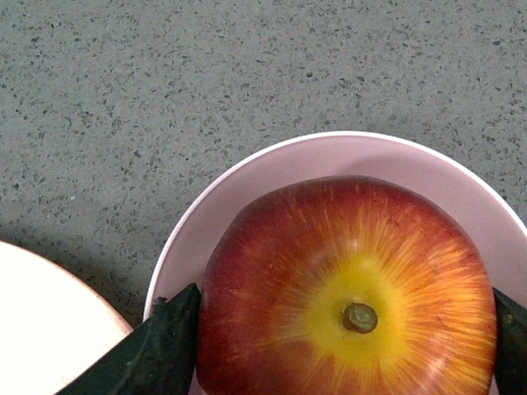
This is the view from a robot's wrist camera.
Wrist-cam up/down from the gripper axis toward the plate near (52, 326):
down
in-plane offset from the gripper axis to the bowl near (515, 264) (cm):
5.2 to the right, then 0.1 up
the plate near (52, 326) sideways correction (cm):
9.8 to the left
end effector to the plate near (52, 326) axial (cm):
2.2
